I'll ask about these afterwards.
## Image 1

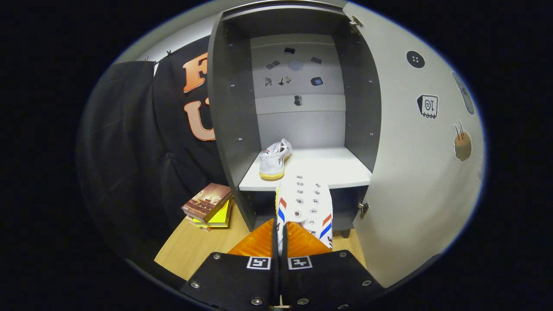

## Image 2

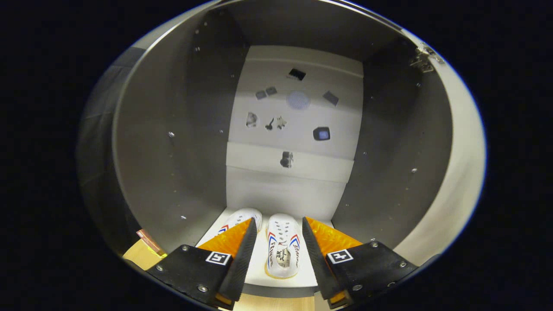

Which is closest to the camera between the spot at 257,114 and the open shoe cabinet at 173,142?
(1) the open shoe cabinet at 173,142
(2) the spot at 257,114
1
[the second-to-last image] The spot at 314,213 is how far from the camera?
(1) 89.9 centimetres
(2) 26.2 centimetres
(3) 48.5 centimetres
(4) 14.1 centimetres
4
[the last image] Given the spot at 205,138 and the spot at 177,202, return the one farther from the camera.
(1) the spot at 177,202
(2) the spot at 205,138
2
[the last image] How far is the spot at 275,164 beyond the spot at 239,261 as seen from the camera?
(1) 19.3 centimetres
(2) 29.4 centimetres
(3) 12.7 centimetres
2
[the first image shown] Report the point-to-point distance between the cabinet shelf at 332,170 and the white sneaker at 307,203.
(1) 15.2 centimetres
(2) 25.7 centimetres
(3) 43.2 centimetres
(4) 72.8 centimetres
2
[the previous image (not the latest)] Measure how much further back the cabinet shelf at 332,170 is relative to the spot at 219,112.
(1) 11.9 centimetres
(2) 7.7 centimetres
1
